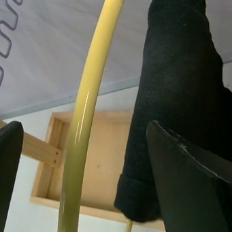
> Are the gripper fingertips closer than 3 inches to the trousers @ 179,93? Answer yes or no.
no
